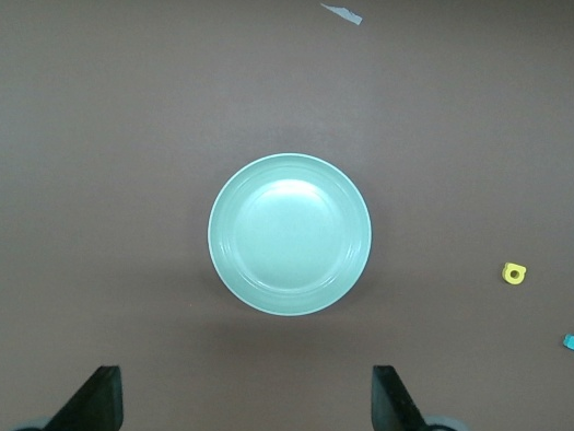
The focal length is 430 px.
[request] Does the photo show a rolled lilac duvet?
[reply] nope
[request] Find a green plate and give the pixel.
[reply] (290, 234)
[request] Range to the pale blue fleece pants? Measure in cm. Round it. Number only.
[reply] not in view
